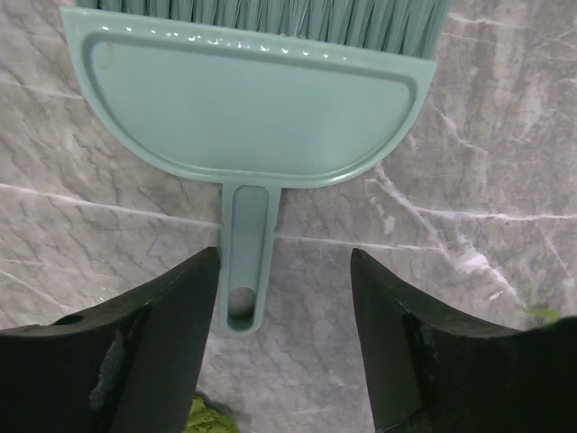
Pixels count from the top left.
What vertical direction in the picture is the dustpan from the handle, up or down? up
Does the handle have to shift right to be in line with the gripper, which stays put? yes
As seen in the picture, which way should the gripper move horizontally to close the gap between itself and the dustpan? left
